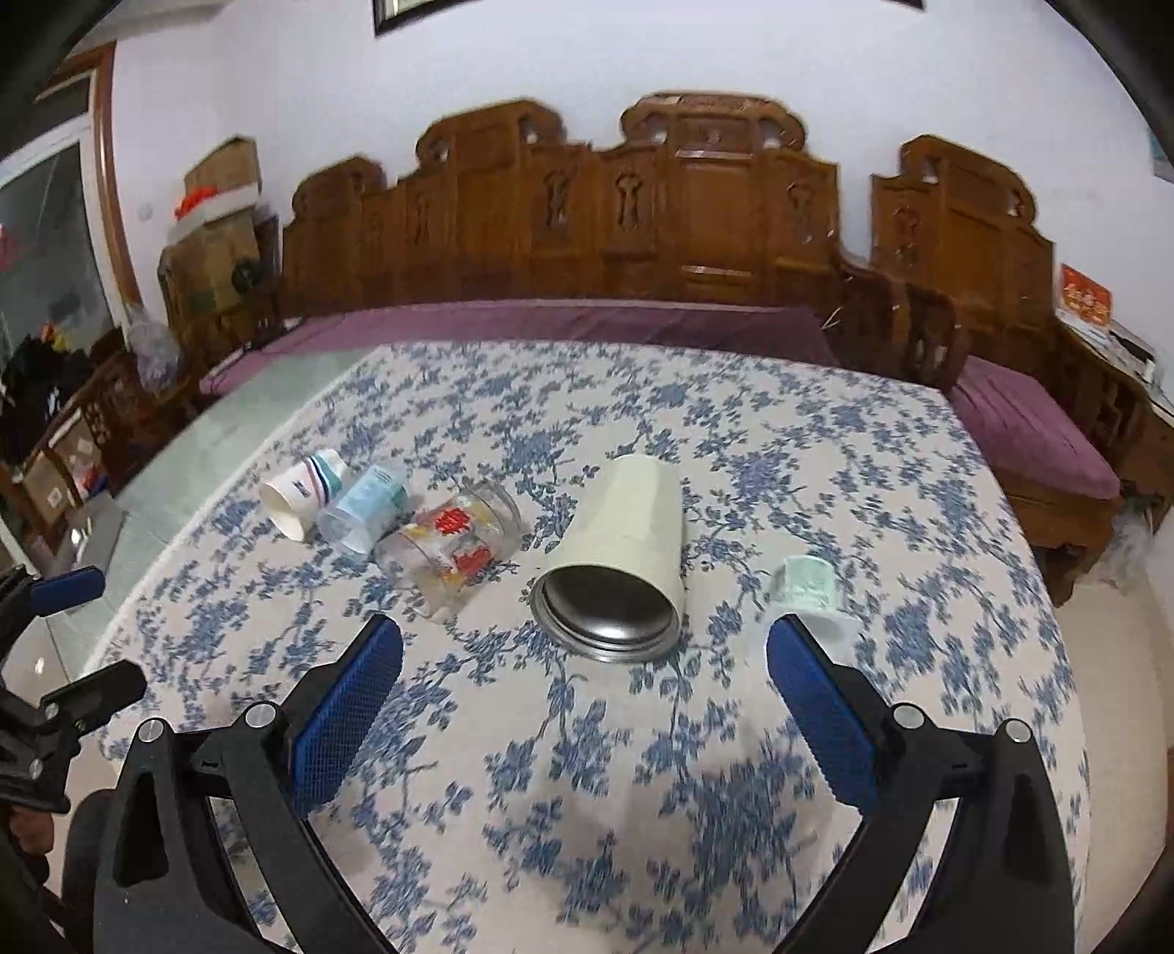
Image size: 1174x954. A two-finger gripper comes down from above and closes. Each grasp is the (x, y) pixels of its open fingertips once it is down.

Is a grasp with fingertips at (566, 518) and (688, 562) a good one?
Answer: Yes

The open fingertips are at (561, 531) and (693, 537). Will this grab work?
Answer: Yes

